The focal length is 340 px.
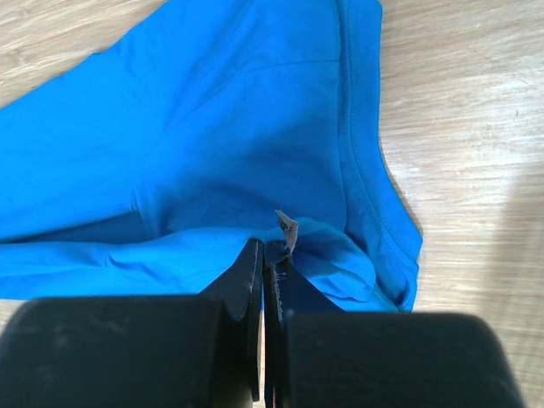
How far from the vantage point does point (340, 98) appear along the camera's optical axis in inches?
7.75

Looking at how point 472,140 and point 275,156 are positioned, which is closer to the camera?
point 472,140

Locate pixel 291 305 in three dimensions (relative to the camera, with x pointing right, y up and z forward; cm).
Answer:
(0.4, -2.3, 7.6)

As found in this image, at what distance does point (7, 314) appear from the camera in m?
0.485

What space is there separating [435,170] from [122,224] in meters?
0.256

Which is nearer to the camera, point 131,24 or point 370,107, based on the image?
point 370,107

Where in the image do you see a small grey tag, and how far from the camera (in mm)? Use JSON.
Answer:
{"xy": [288, 228], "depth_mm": 149}

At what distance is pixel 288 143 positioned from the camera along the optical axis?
0.722ft

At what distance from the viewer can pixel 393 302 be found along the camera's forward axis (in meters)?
0.245

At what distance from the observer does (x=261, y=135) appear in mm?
224

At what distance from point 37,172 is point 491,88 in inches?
13.99

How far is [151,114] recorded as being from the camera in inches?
9.55

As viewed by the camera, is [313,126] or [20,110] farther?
[20,110]

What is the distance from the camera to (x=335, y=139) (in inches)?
8.17

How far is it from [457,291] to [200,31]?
23.9 cm

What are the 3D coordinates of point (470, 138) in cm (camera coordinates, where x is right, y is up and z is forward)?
(11.0, 3.6, 18.8)

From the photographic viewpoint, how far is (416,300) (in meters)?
0.250

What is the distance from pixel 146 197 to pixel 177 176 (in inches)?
1.53
